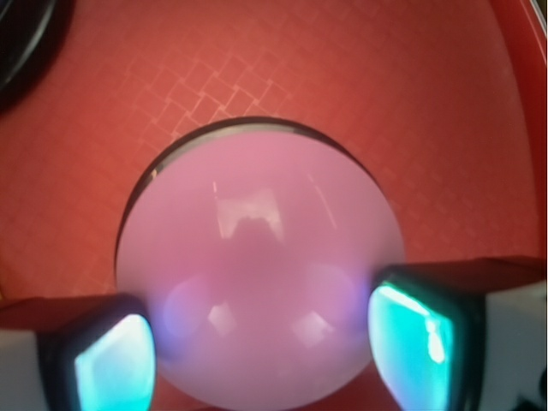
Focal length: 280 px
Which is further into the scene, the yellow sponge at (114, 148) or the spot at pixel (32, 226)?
This photo doesn't show any yellow sponge.
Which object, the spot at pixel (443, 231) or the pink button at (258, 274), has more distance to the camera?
The spot at pixel (443, 231), I'd say.
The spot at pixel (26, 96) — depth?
Depth: 3.6 inches.
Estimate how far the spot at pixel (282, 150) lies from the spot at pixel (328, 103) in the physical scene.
roughly 1.8 inches
